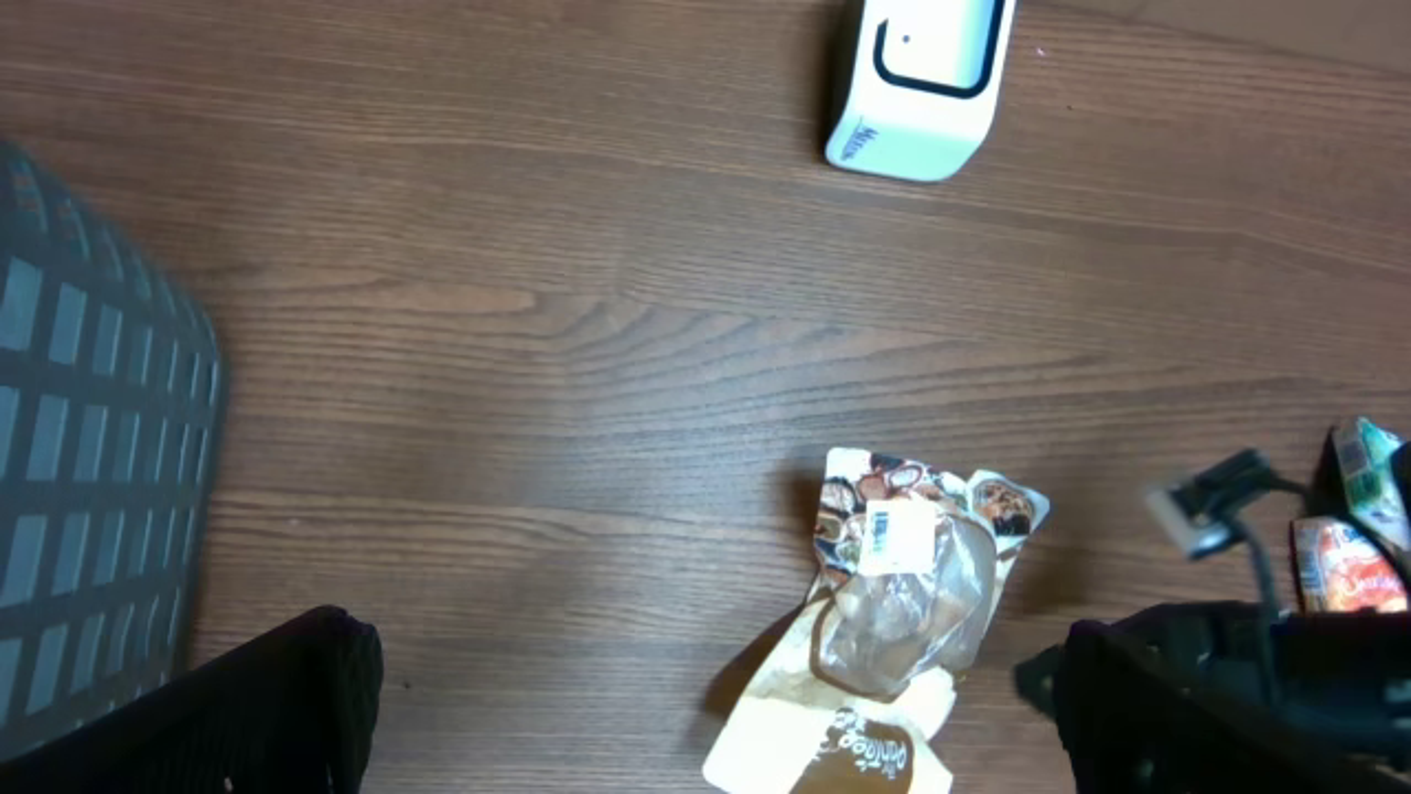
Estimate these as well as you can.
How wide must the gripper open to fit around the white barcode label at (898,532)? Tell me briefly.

About 0.038 meters across.

